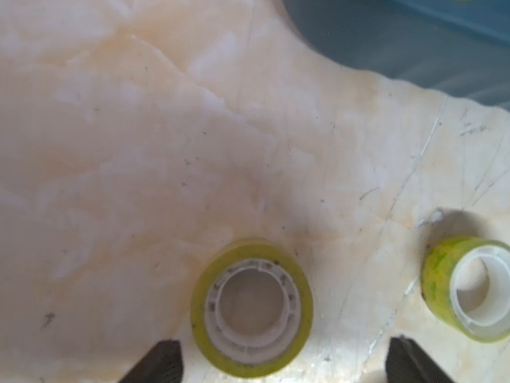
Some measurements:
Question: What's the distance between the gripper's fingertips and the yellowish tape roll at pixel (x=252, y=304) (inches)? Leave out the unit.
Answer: 1.4

